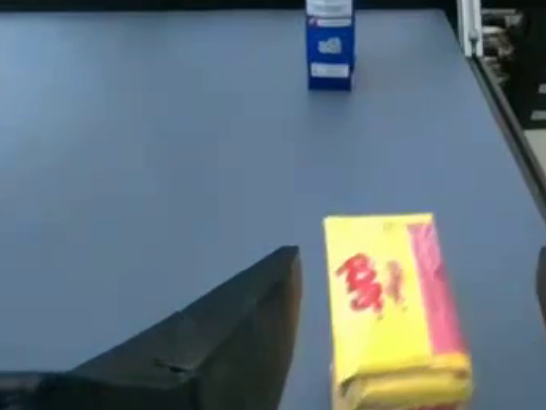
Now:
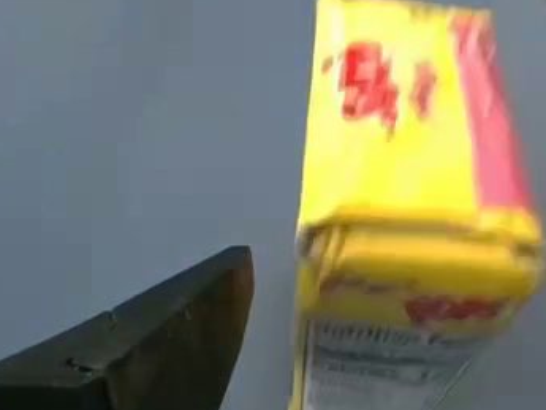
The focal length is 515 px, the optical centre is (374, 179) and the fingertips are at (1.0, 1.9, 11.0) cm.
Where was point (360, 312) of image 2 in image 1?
out of view
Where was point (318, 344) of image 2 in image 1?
out of view
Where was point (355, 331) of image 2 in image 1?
out of view
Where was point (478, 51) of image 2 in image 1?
[426, 242]
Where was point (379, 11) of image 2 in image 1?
[364, 229]
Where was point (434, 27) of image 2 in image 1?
[397, 234]
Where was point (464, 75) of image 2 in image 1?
[418, 265]
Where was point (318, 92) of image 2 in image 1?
[335, 290]
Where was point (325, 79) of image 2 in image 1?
[338, 281]
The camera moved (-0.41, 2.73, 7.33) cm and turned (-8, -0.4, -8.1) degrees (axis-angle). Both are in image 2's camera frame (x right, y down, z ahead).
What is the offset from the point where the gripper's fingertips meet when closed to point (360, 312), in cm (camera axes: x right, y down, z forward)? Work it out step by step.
Match in image 1: out of view, so can't triangulate
Depth ≈ 8.8 cm
Right of the camera = (x - centre x) × depth / focal length = (360 - 374) × 8.8 / 515 = -0.2 cm
Down from the camera = (y - centre y) × depth / focal length = (312 - 179) × 8.8 / 515 = 2.3 cm
Offset = (right, down, depth) - fingertips = (-0.2, 2.3, 8.8) - (1.0, 1.9, 11.0) = (-1.2, 0.4, -2.2) cm
Between the fingers? yes
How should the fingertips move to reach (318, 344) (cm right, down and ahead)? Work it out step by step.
Match in image 1: out of view, so can't triangulate
Depth ≈ 10.0 cm
Right of the camera = (x - centre x) × depth / focal length = (318 - 374) × 10.0 / 515 = -1.1 cm
Down from the camera = (y - centre y) × depth / focal length = (344 - 179) × 10.0 / 515 = 3.2 cm
Offset = (right, down, depth) - fingertips = (-1.1, 3.2, 10.0) - (1.0, 1.9, 11.0) = (-2.1, 1.3, -1.0) cm
Between the fingers? maybe
